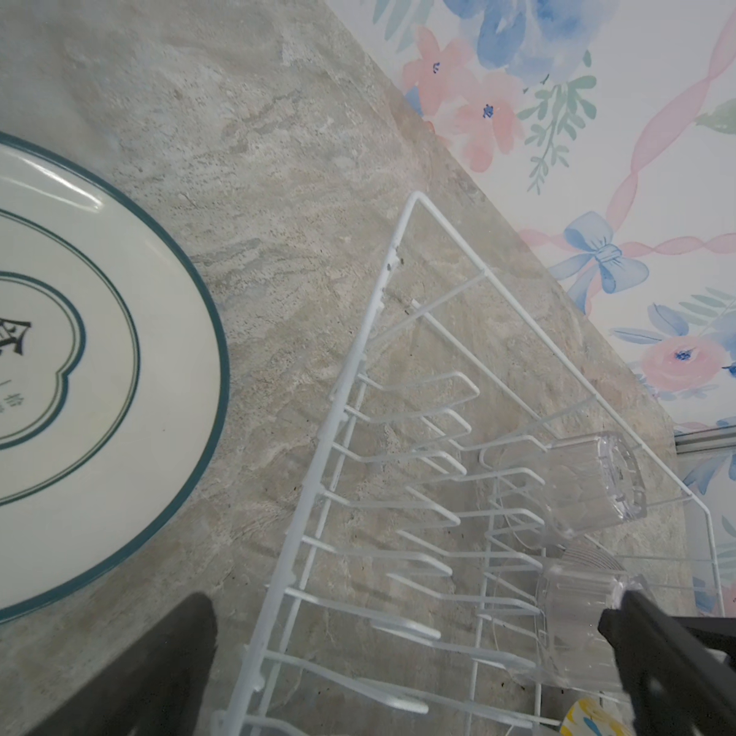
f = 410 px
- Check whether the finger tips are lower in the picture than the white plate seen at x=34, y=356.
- yes
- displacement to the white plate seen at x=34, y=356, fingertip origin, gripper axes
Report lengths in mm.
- left 161 mm, up 17 mm, forward 101 mm
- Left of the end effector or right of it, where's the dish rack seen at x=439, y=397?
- right
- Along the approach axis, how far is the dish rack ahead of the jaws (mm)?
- 255 mm
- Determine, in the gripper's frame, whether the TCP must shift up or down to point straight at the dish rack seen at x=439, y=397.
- down
